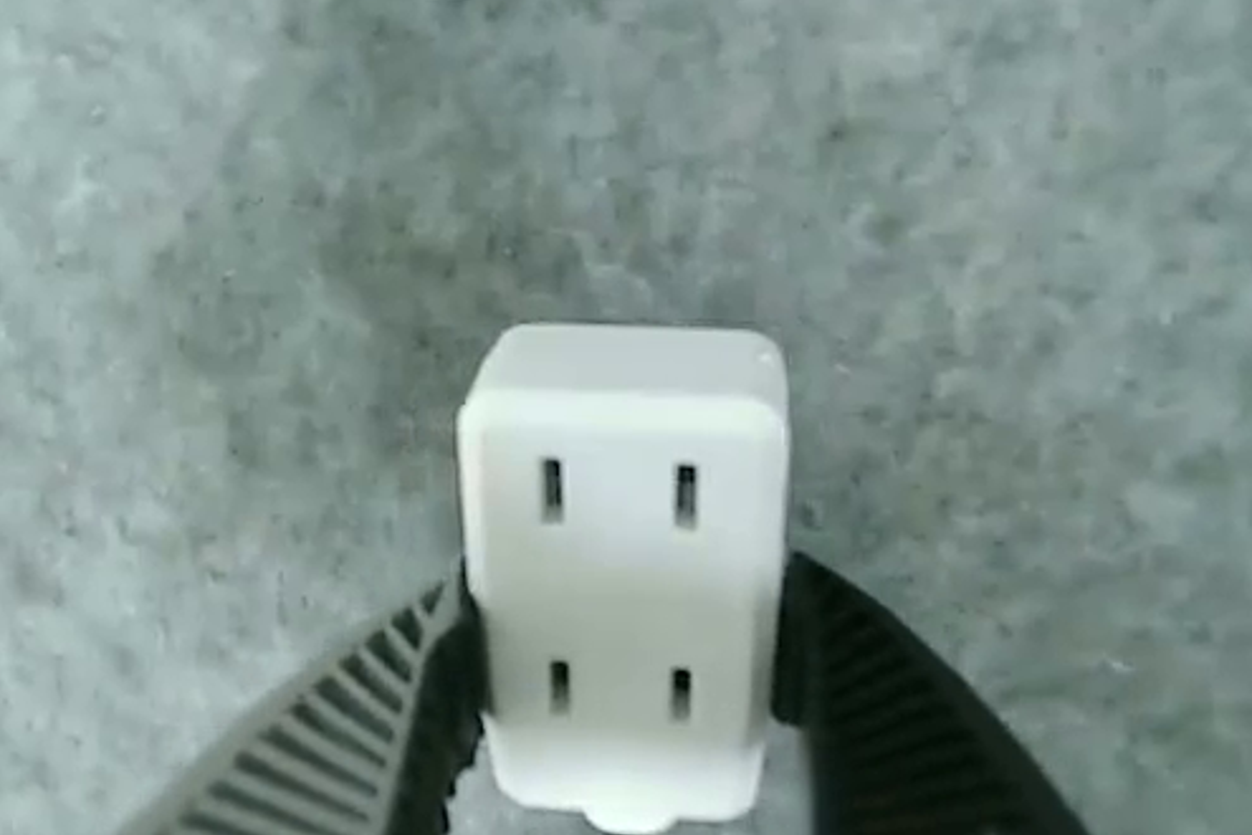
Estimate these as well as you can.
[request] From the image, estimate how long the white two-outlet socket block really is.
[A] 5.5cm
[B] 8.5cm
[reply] [A] 5.5cm
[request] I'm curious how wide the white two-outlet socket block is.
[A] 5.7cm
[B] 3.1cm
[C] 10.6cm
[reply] [B] 3.1cm
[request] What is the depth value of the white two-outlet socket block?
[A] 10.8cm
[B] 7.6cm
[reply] [A] 10.8cm
